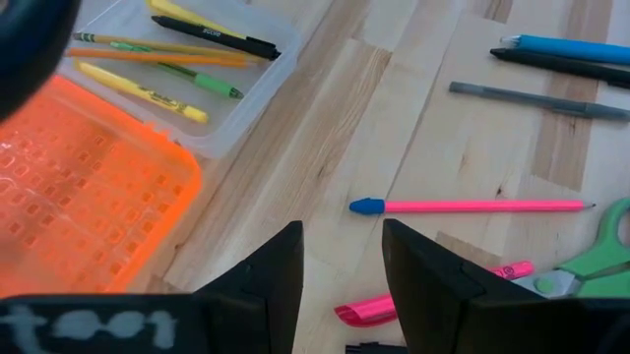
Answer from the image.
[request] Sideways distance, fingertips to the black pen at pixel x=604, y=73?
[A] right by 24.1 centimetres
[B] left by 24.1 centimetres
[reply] A
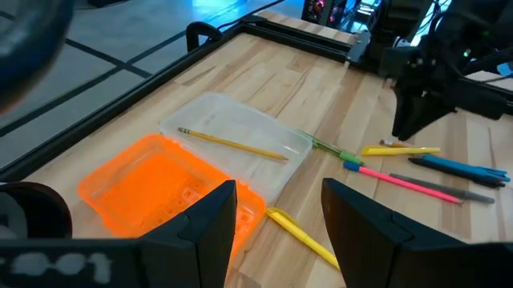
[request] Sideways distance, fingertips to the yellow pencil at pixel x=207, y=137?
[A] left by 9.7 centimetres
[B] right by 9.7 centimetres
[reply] A
